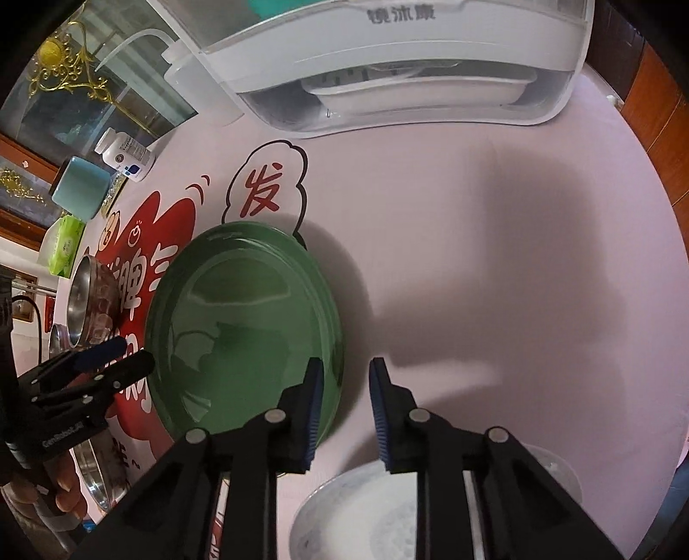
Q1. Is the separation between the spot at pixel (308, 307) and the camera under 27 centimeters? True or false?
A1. true

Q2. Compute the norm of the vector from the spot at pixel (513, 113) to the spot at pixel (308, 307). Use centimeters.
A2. That's roughly 20.9 centimeters.

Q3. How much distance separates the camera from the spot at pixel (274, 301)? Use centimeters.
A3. Maybe 16.2 centimeters.

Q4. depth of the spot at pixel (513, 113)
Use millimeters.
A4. Looks like 133 millimeters.

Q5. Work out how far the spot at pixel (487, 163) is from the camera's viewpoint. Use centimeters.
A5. I'd estimate 14.6 centimeters.

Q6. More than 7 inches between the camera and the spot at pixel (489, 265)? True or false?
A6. false

